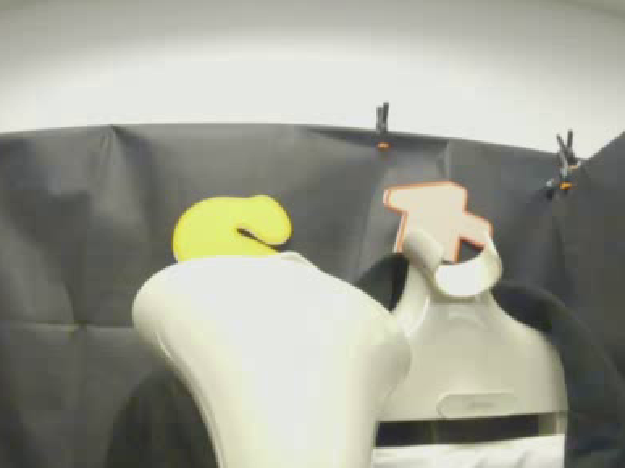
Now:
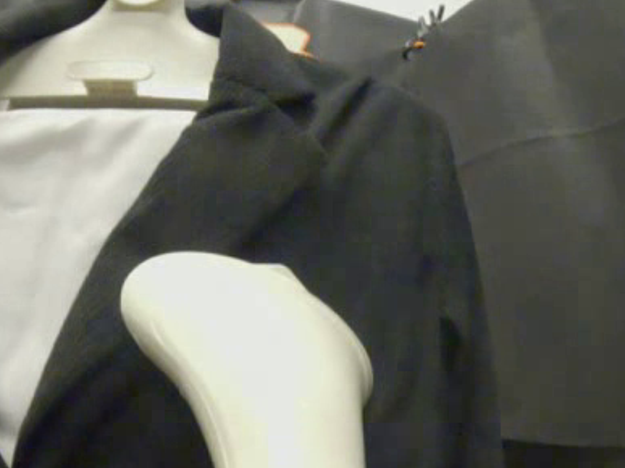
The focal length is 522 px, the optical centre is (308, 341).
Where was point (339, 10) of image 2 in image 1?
[483, 152]
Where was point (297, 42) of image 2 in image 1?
[459, 203]
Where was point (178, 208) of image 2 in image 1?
out of view
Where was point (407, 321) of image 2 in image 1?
out of view
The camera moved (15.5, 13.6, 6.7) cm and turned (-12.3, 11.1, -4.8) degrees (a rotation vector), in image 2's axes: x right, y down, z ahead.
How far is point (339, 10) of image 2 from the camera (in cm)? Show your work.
Same point in image 1: (483, 152)
Lens distortion: too large to triangulate
Depth by eye ≈ 83.5 cm
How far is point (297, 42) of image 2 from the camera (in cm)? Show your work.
Same point in image 1: (459, 203)
Lens distortion: too large to triangulate
Depth by eye ≈ 78.1 cm
